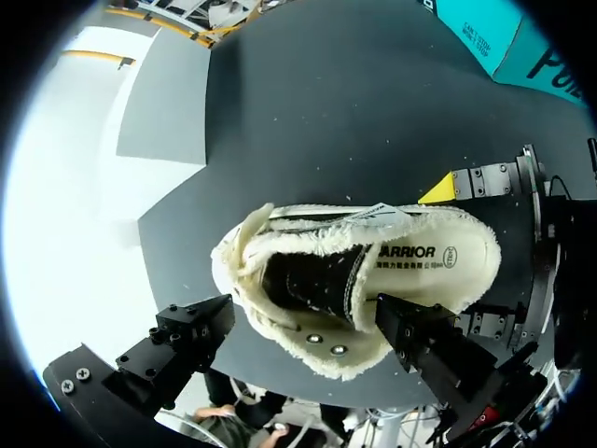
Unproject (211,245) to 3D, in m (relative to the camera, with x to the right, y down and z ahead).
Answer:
(-0.133, 0.023, 0.261)

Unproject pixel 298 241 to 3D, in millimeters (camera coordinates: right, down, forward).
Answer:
(-2, 5, 89)

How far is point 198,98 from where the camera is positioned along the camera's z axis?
0.766ft

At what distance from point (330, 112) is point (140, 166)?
0.753 feet

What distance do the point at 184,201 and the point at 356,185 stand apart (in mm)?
272

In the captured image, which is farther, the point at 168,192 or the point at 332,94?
the point at 168,192

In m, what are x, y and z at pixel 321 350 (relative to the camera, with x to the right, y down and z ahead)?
(0.010, 0.071, 0.100)

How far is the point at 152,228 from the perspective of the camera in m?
0.357

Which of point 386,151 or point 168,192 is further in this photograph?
point 168,192

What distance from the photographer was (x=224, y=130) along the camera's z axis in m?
0.233

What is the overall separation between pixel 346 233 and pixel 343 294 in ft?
0.146

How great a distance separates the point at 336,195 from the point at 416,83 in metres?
0.148

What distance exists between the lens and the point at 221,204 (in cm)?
24.4

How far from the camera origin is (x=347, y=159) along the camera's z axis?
6.79 inches

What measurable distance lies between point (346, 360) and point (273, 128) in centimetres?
22.5

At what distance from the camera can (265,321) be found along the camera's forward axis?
0.124 meters

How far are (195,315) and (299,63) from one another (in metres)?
0.267

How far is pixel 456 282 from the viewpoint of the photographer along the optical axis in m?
0.116

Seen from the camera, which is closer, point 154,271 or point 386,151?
point 386,151

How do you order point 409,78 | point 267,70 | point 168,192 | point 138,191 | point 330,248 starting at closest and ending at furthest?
point 330,248
point 409,78
point 267,70
point 138,191
point 168,192

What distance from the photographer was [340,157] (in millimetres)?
175

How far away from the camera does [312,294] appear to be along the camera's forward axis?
126mm

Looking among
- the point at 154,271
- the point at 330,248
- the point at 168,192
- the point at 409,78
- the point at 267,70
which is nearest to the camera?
the point at 330,248
